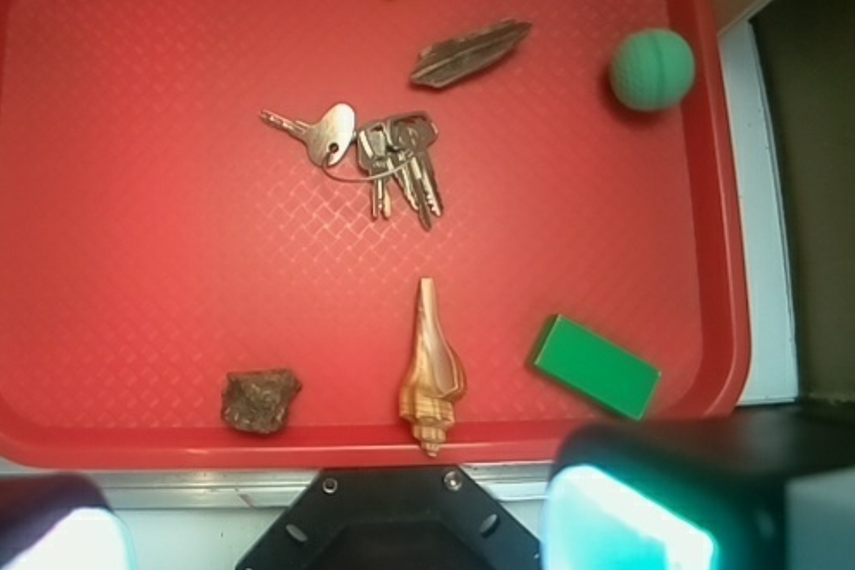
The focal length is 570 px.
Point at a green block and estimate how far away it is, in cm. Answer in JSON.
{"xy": [596, 363], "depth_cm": 28.1}
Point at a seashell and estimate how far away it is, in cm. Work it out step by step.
Pixel: (427, 367)
Edges: (410, 364), (463, 373)
Span in the image = √((463 - 410)² + (373 - 364)²) = 54 px
Physical span ≈ 2.6 cm
Depth = focal length × physical span / span in the image = 570 × 2.6 / 54 = 27.4 cm
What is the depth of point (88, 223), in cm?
29.7
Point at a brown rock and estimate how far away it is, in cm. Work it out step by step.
Pixel: (263, 399)
Edges: (223, 401), (292, 401)
Span in the image = 292 - 223 = 69 px
Physical span ≈ 3.3 cm
Depth = focal length × physical span / span in the image = 570 × 3.3 / 69 = 27.3 cm
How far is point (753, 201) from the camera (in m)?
0.305
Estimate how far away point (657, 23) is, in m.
0.310
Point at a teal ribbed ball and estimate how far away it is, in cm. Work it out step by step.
Pixel: (652, 69)
Edges: (610, 69), (695, 69)
Span in the image = 695 - 610 = 85 px
Physical span ≈ 4.4 cm
Depth = focal length × physical span / span in the image = 570 × 4.4 / 85 = 29.5 cm
